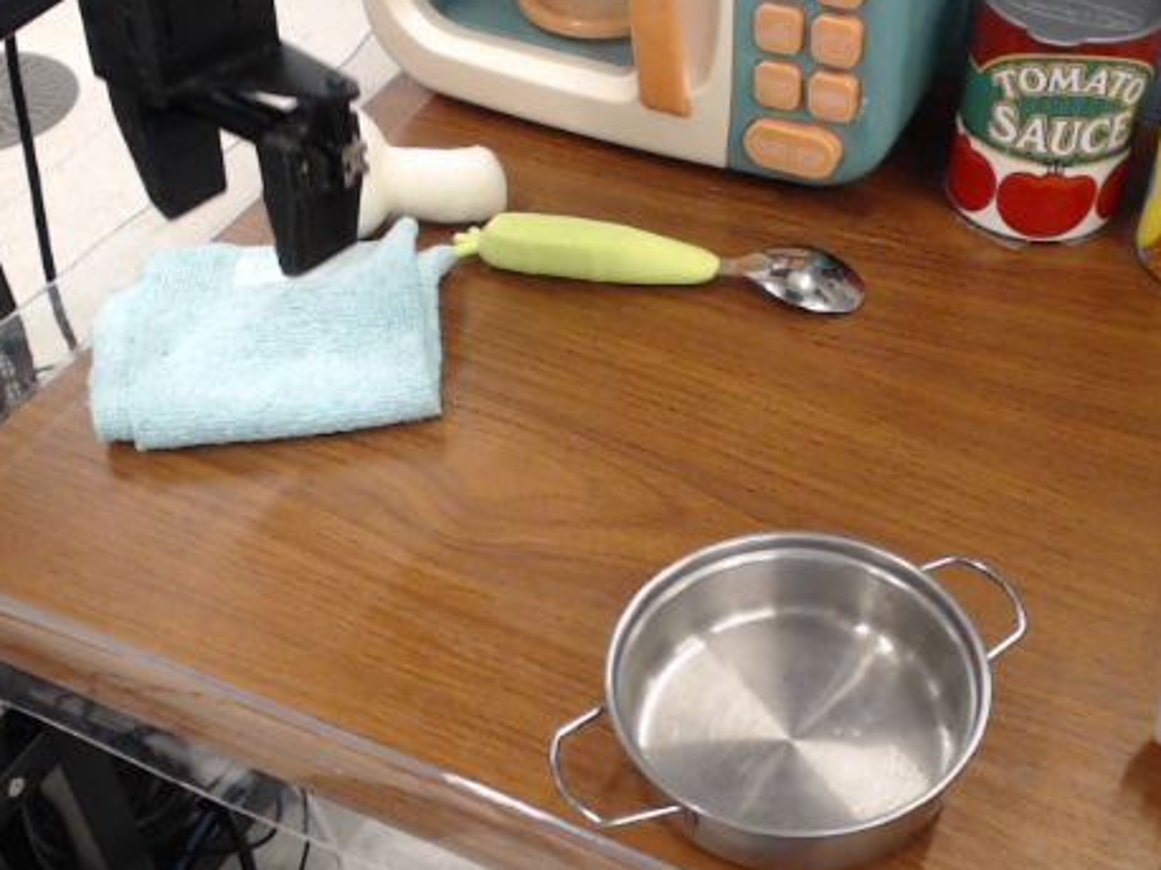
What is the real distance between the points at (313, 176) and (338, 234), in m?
0.04
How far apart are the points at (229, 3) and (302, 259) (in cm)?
7.6
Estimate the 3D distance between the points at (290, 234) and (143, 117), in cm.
6.3
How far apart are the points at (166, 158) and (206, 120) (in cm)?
2.8
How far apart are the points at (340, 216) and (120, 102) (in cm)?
7.5
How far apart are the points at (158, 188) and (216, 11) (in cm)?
8.2
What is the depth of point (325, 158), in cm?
44.5
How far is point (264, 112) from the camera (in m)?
0.46
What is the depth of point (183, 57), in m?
0.42
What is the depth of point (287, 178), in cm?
44.5
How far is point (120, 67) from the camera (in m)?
0.43
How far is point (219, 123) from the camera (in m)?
0.47
